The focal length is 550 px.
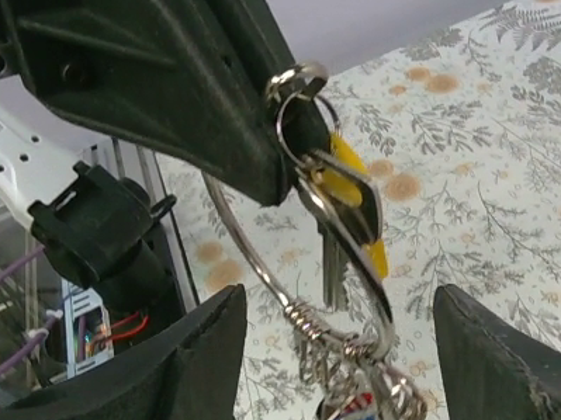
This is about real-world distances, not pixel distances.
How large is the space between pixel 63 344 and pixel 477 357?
0.531 metres

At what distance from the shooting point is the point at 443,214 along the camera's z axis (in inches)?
20.65

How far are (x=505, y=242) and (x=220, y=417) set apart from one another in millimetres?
423

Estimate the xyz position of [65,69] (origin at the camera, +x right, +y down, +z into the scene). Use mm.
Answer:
(-56, -37, 153)

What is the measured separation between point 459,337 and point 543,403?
0.047 meters

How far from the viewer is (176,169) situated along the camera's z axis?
0.699 meters

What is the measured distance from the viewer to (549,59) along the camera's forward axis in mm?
642

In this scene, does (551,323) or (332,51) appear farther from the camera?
(332,51)

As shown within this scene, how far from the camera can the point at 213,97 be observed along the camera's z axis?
11.9 cm

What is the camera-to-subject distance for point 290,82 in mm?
120

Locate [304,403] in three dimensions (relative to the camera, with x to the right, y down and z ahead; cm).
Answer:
(1.9, 15.4, 43.2)

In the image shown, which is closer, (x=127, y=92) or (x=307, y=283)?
(x=127, y=92)

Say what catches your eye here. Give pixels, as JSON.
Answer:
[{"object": "keyring", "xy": [314, 322]}]

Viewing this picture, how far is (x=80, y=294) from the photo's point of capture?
0.596 meters

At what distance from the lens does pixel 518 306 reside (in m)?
0.434

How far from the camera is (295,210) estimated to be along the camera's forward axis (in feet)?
1.931

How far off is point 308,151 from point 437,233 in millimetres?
413
